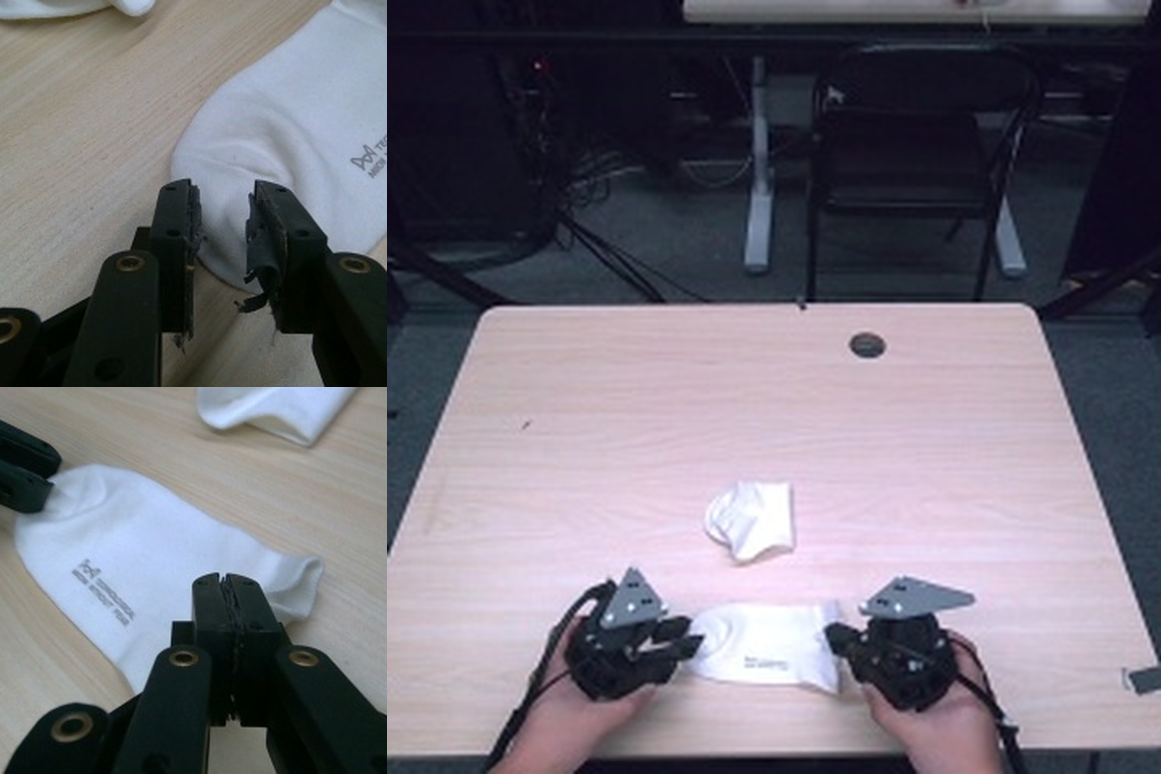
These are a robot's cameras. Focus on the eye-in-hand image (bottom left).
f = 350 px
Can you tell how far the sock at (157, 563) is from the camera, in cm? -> 16.6 centimetres.
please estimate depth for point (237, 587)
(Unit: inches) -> 3.5 inches.
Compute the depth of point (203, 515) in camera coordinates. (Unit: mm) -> 175 millimetres.
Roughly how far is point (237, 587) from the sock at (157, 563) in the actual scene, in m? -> 0.082 metres.
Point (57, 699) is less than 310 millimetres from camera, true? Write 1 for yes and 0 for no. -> 1
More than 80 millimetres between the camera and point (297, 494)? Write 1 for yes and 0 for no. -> 1
